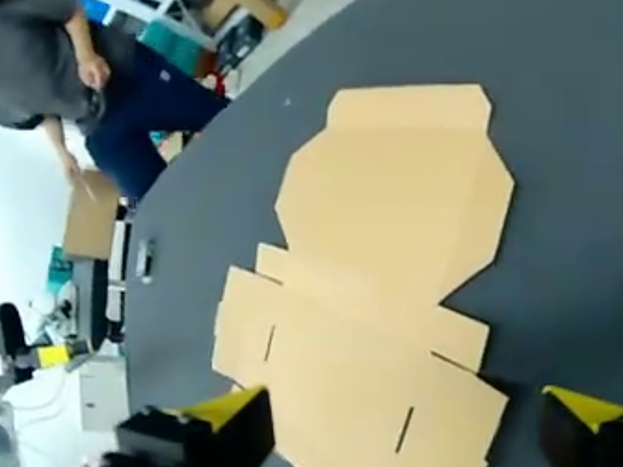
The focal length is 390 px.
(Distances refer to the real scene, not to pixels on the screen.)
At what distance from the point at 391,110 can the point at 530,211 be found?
0.175 m

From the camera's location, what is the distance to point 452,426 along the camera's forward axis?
9.80 inches

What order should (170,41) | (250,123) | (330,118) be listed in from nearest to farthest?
(330,118) < (250,123) < (170,41)

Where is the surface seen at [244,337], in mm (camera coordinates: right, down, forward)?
(-86, 126, 465)

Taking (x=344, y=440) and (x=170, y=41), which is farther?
(x=170, y=41)

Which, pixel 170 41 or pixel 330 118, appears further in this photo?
pixel 170 41

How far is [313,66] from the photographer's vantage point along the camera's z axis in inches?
19.22

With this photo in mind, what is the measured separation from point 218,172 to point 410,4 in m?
0.384

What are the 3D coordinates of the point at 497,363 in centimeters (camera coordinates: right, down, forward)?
(12.6, 9.2, 23.8)

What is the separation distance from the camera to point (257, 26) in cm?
245.1

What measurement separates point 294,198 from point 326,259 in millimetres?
93

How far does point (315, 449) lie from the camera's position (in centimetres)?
34.8

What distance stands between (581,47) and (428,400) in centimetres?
30.9

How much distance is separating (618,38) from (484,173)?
0.538ft

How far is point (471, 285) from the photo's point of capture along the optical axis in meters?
0.266

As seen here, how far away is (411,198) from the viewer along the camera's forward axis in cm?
32.2

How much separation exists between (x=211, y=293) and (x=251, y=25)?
2435 millimetres

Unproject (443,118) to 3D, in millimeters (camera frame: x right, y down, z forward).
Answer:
(111, -102, 315)

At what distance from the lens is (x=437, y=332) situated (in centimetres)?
27.7

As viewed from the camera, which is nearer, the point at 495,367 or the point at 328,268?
the point at 495,367

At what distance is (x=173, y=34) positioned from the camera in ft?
8.356

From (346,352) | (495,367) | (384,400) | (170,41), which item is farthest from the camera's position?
(170,41)

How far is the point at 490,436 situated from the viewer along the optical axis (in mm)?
225
